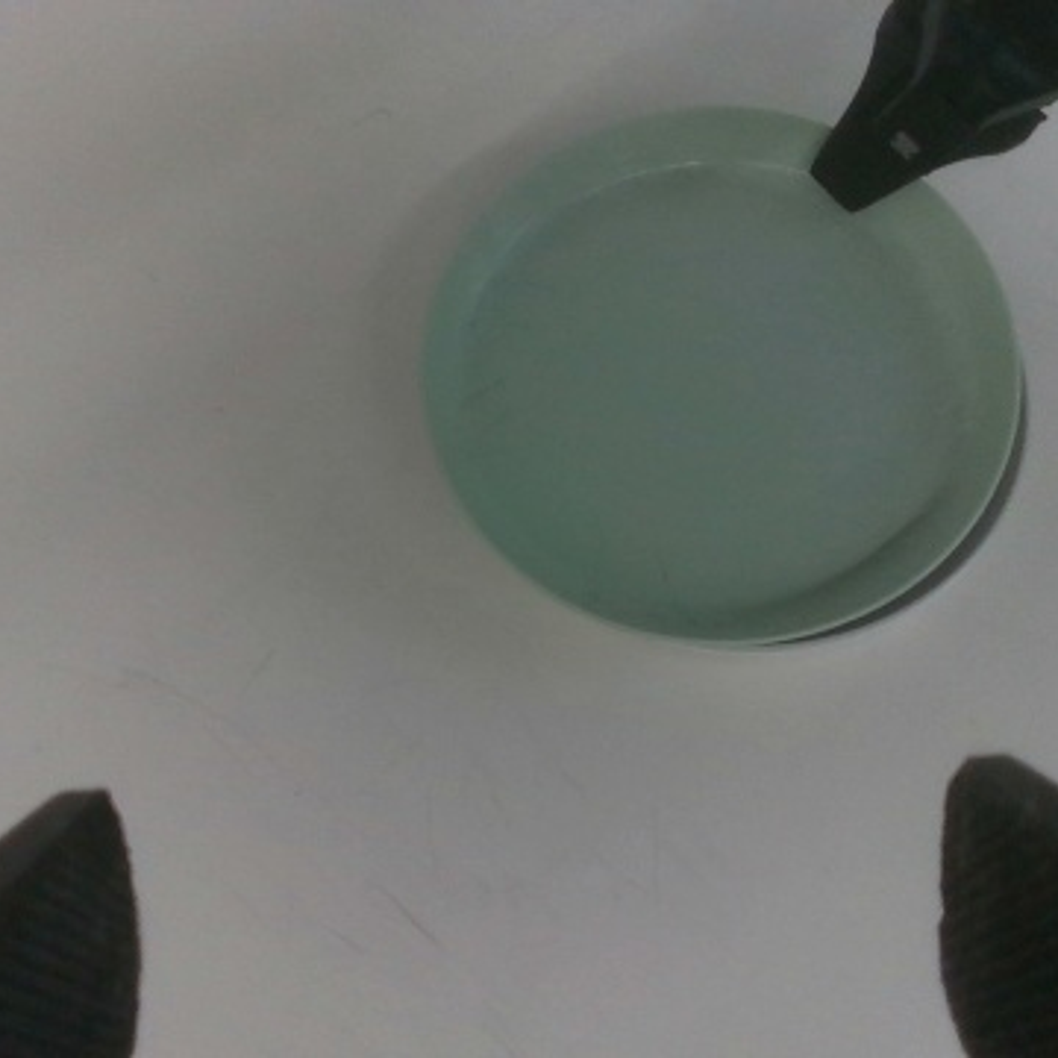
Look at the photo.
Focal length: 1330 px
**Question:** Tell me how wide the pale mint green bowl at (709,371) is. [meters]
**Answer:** 0.195 m

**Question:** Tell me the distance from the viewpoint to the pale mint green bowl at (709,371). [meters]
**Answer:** 0.458 m

